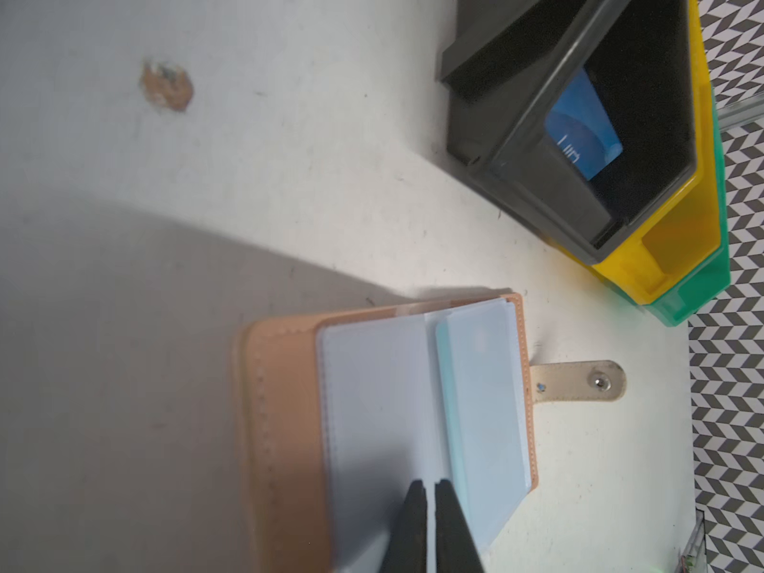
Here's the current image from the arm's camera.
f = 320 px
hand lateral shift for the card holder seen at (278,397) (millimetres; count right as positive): -34
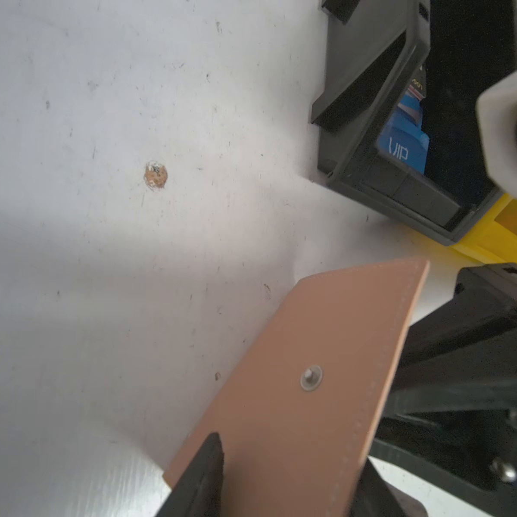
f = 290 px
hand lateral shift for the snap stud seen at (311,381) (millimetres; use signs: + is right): 16
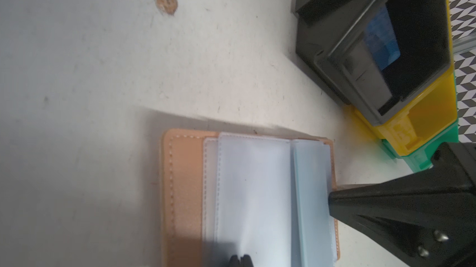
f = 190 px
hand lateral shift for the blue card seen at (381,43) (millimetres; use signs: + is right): 120
